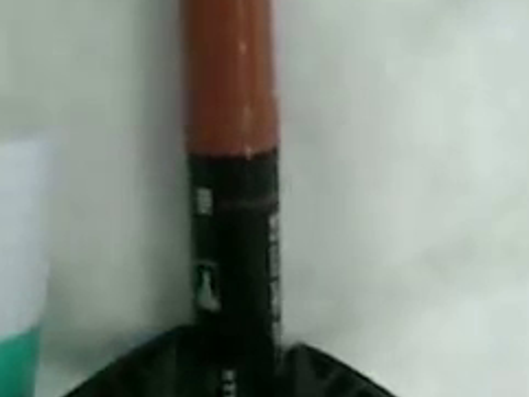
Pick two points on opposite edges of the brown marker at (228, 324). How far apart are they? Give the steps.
True span ≈ 1.1 cm
Opposite edges: (197, 326), (280, 323)
Span in the image = √((280 - 197)² + (326 - 323)²) = 83 px
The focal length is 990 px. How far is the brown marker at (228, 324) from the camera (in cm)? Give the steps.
Depth = focal length · true span / span in the image = 990 · 1.1 / 83 = 13.1 cm
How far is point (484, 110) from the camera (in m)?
0.127
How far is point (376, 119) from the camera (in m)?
0.127
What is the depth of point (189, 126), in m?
0.122
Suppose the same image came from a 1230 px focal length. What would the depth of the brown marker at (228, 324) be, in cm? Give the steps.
Depth = focal length · true span / span in the image = 1230 · 1.1 / 83 = 16.3 cm
